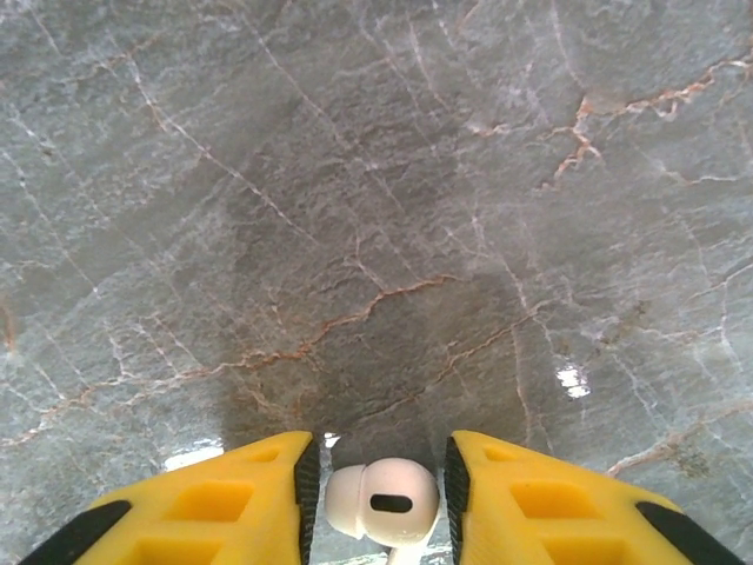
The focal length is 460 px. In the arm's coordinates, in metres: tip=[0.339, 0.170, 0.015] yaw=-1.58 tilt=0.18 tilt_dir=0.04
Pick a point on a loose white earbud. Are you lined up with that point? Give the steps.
Loose white earbud: pixel (379, 503)
Spot straight below the gripper: (383, 451)
Offset right in the picture ≈ -0.001 m
Offset up in the picture ≈ -0.003 m
Picture right, in the arm's axes = (cos(yaw), sin(yaw)) = (cos(-1.58), sin(-1.58)) = (-0.009, -1.000)
Picture up, in the arm's axes = (-sin(yaw), cos(yaw)) = (1.000, -0.009)
Move = offset right · picture right + offset up · picture up = -0.001 · (-0.009, -1.000) + (-0.003) · (1.000, -0.009) = (-0.003, 0.001) m
New position = tip + move = (0.339, 0.170) + (-0.003, 0.001) = (0.336, 0.171) m
Distance to move = √((-0.003)² + 0.001²) = 0.003 m
Lined up (within 0.02 m)? 0.003 < 0.02, so yes
